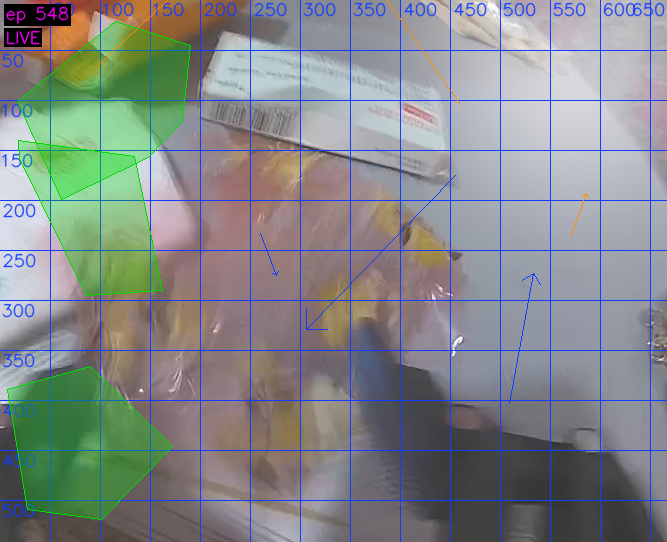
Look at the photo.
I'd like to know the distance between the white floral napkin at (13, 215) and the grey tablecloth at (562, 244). Approximately 23.6 cm.
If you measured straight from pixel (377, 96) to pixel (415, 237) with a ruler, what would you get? Approximately 7.3 cm.
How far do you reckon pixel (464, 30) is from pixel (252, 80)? Approximately 20.9 cm.
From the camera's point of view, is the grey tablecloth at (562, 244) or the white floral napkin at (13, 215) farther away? The grey tablecloth.
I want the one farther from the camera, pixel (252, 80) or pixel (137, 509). Pixel (252, 80).
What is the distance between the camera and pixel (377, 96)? Approximately 17.5 cm.
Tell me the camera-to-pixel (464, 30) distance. Approximately 28.9 cm.
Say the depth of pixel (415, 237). Approximately 13.5 cm.
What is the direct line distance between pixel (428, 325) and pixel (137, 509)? Approximately 11.0 cm.
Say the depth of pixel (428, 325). Approximately 15.7 cm.
